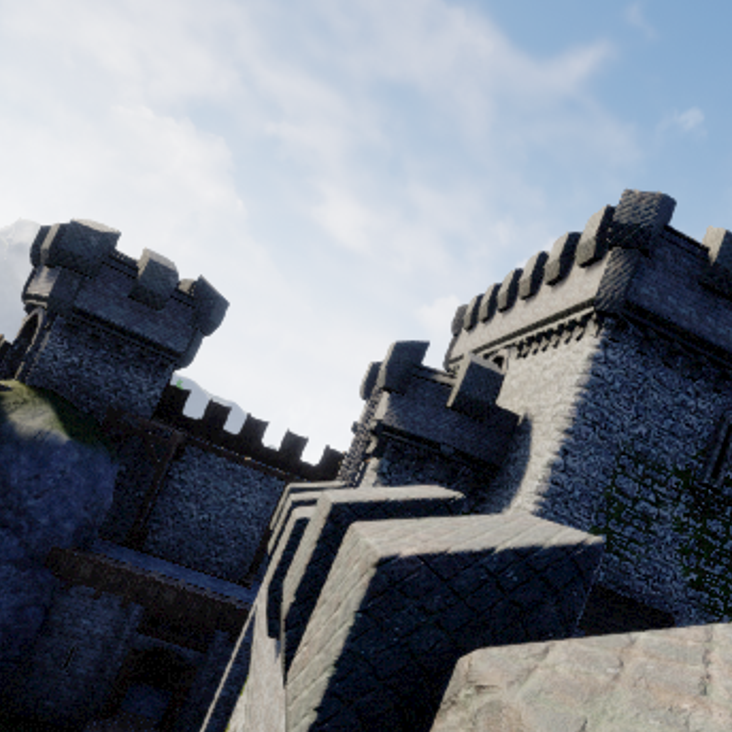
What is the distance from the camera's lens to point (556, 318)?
2433 cm

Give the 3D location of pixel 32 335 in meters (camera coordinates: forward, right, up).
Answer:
(32.70, -14.30, 1.12)

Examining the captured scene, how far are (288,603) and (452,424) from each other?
18350 millimetres

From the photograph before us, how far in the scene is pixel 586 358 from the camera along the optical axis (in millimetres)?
20946

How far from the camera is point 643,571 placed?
65.5 feet

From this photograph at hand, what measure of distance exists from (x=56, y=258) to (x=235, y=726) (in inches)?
807

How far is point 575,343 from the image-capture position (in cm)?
2229

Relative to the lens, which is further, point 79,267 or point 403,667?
point 79,267

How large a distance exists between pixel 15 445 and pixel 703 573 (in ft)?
80.2

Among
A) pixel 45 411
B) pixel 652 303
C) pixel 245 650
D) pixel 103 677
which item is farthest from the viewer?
pixel 45 411

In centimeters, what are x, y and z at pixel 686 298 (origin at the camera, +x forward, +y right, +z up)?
(2063, 1020, 210)

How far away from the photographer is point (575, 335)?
2262 cm

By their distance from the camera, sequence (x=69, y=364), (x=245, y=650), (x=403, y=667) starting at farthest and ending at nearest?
(x=69, y=364)
(x=245, y=650)
(x=403, y=667)

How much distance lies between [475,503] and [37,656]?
646 inches

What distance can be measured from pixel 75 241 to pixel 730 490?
2606cm

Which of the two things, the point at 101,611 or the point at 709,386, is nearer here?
the point at 709,386

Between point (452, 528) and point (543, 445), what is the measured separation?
17699mm

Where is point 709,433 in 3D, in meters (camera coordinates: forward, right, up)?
(20.72, 11.23, -2.20)

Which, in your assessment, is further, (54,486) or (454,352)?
(454,352)

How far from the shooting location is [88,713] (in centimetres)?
2488

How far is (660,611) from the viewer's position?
19.9 metres

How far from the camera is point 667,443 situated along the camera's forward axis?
2050 cm

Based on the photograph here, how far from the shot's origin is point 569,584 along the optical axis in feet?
11.9
